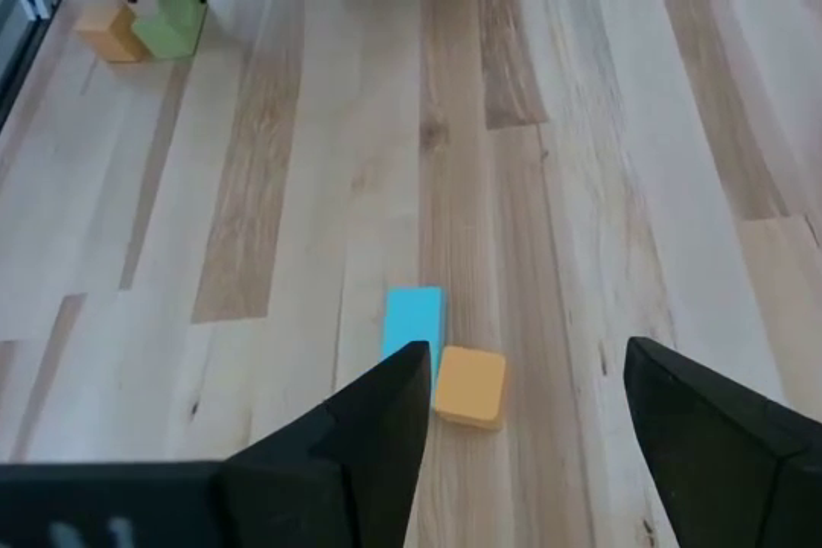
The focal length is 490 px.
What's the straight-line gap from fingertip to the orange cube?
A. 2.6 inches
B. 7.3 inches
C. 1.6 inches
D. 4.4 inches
D
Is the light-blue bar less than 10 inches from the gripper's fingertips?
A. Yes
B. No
A
